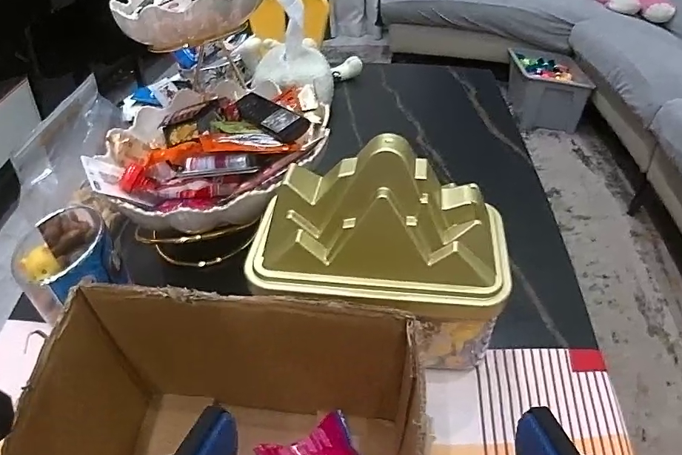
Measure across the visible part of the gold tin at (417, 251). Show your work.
Actual size ~ 19.4 cm
Opposite edges: (276, 193), (510, 290)
Size in the image = sqrt((510 - 276)**2 + (290 - 193)**2) = 253 px
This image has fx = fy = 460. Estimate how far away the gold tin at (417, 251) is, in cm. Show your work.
Distance = focal length * actual size / size in the image = 460 * 19.4 / 253 = 35.3 cm
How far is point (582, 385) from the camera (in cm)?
39.8
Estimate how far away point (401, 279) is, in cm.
33.7
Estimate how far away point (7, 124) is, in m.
1.102
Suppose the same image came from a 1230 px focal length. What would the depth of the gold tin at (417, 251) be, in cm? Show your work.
Distance = focal length * actual size / size in the image = 1230 * 19.4 / 253 = 94.3 cm
